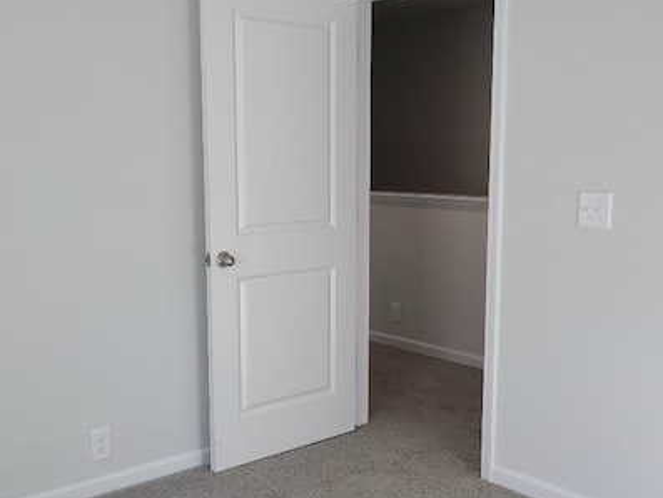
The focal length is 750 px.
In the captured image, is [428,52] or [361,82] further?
[428,52]

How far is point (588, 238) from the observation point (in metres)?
2.62

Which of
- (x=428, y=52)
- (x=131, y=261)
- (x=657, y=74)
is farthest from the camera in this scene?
(x=428, y=52)

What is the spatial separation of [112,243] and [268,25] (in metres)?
1.05

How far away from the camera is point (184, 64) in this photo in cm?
294

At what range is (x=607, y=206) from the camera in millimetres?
2552

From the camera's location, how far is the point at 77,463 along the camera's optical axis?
2.81 metres

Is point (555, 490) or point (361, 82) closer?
point (555, 490)

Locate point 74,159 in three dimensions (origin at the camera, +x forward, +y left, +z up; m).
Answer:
(2.68, 0.92, 0.32)

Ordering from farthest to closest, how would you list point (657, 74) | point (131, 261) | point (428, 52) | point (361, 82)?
point (428, 52) → point (361, 82) → point (131, 261) → point (657, 74)

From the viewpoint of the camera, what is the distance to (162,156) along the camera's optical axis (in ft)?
9.56

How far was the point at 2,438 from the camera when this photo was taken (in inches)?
103

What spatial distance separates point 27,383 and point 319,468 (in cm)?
121

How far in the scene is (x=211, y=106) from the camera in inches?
113

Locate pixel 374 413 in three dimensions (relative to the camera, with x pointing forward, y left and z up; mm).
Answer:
(3776, -219, -832)

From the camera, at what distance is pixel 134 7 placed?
2.78m

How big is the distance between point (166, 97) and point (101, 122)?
0.95ft

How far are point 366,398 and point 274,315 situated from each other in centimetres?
76

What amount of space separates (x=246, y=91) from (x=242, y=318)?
0.91m

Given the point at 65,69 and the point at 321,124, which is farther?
the point at 321,124

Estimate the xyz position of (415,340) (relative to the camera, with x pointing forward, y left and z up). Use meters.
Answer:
(4.96, -0.55, -0.60)

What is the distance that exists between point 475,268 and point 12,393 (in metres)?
2.79

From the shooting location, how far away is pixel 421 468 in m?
3.11
